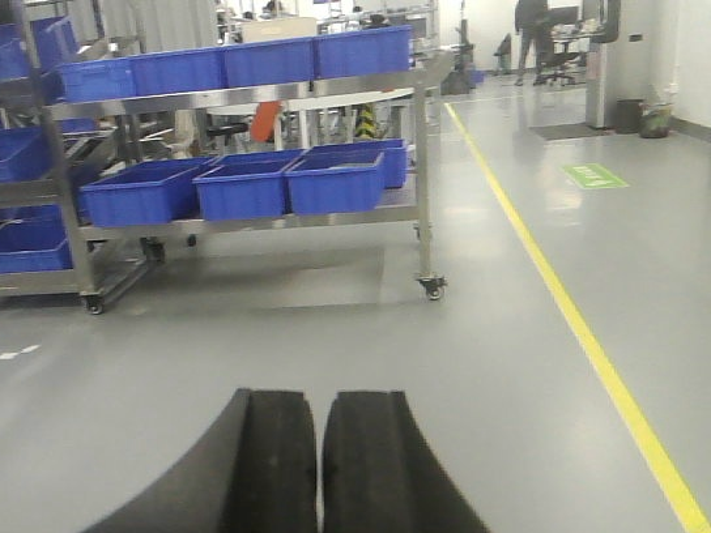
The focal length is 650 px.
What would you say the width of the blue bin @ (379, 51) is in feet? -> 0.5 feet
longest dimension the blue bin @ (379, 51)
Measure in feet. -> 1.0 feet
